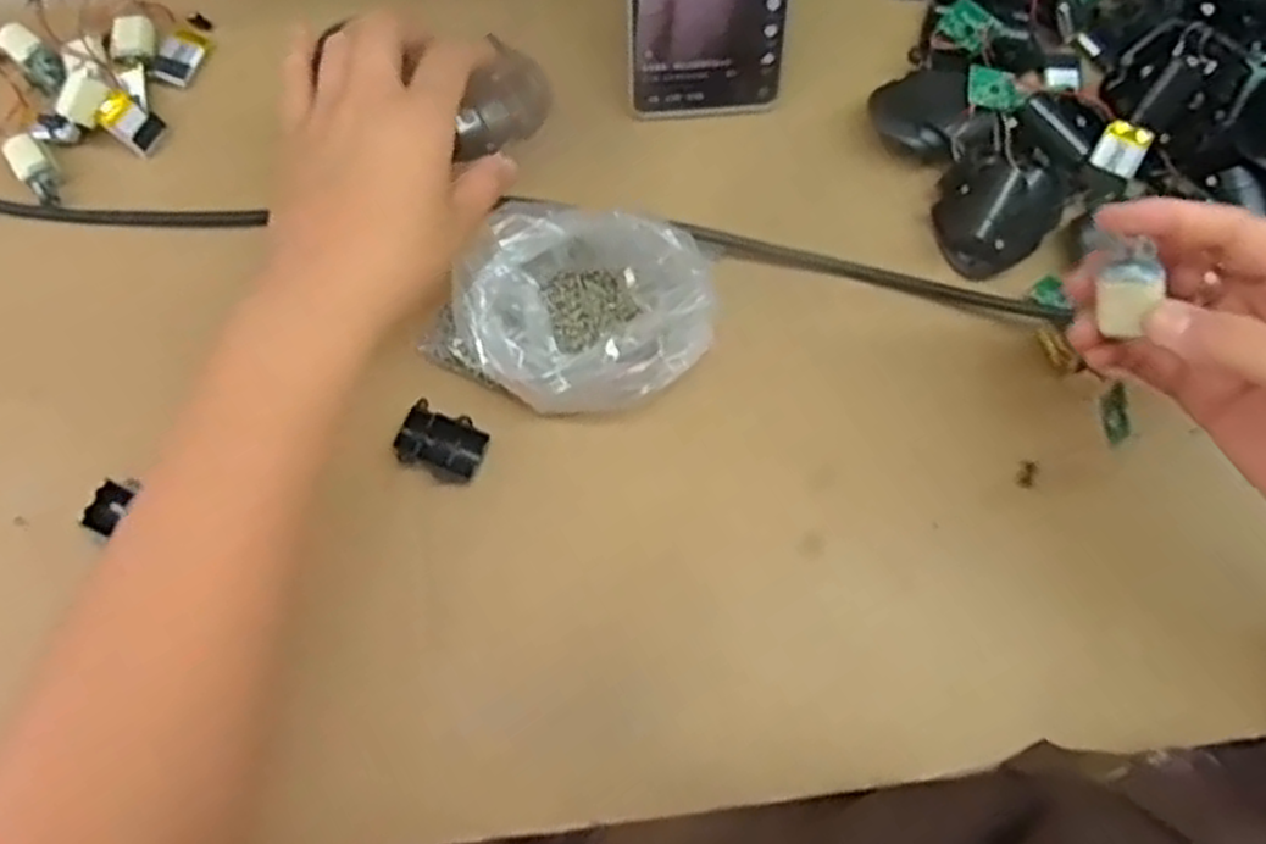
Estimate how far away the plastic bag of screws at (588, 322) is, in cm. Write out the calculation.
Edges: (428, 336), (713, 336)
Physical span ≈ 12.7 cm
Span in the image = 713 - 428 = 285 px
Focal length ≈ 960 px
Depth = focal length * physical span / span in the image = 960 * 12.7 / 285 = 42.8 cm
